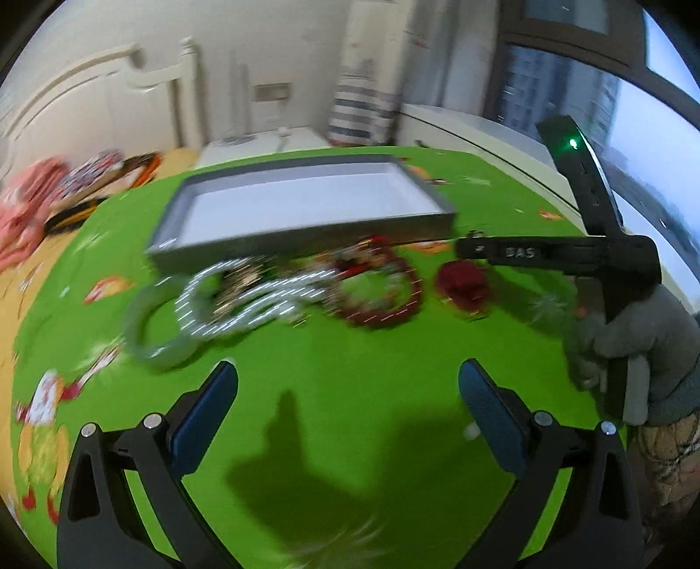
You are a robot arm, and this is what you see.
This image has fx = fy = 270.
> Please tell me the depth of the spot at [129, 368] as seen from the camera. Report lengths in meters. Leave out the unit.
0.134
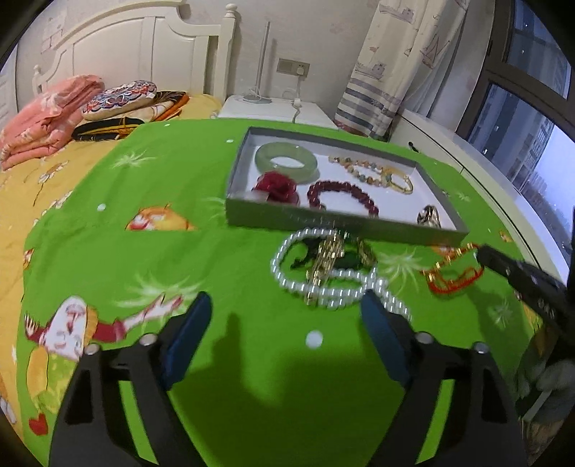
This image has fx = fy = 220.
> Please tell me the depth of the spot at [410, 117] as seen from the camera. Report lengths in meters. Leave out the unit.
0.674
